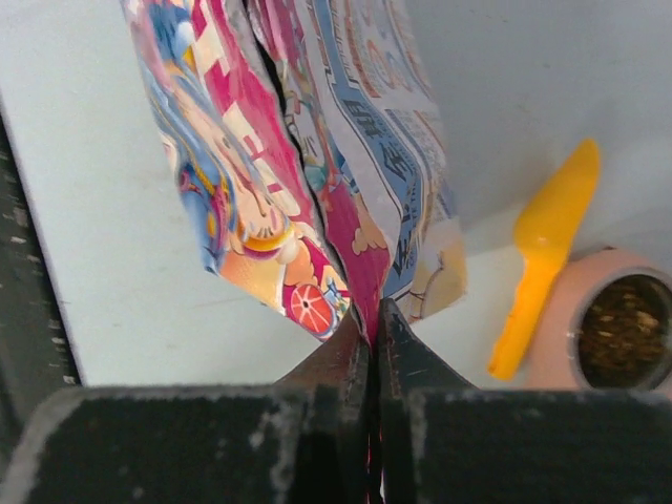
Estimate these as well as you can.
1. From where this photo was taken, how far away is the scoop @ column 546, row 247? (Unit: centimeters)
37.5
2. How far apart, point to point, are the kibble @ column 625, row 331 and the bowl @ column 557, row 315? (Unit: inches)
3.0
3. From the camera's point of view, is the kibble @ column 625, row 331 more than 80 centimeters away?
No
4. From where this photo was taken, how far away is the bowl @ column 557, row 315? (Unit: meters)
0.394
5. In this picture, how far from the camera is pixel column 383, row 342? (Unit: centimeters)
10.2
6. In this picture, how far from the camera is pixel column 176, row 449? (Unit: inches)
1.3
